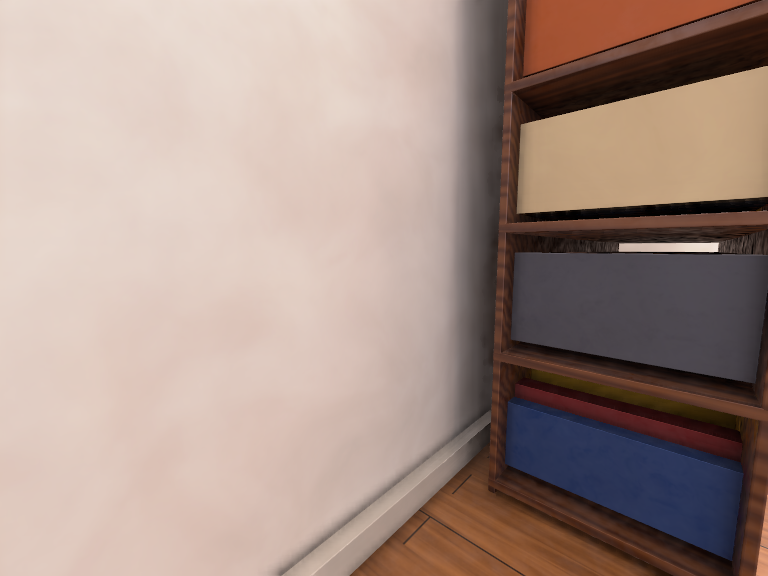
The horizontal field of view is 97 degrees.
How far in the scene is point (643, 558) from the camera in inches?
33.68

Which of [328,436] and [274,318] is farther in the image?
[328,436]

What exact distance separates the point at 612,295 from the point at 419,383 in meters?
0.606

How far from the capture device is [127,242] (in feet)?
1.651

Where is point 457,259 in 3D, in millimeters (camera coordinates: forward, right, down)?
(1222, 264, -102)

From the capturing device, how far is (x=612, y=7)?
33.65 inches

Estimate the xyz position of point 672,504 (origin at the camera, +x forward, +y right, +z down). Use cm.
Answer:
(85.6, 72.6, 54.5)

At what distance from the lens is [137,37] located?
1.618 feet

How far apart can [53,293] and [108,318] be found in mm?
69

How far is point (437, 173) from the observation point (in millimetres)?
1086

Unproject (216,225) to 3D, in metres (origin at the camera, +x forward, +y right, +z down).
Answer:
(0.595, -0.293, -0.109)

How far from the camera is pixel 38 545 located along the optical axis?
457mm

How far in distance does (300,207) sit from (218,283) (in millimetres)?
231

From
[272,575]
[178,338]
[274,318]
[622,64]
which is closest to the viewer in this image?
[178,338]

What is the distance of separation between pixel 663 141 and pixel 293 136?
2.823 ft

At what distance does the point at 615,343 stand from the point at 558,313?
0.157m

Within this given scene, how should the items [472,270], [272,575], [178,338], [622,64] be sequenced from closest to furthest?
[178,338] < [272,575] < [622,64] < [472,270]

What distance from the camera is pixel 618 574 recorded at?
84.3cm

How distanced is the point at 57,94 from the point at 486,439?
153.9 cm

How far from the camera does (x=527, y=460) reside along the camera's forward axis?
1095mm

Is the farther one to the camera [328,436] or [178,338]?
[328,436]

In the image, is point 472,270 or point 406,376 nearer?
point 406,376

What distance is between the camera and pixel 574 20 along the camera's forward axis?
0.911 meters
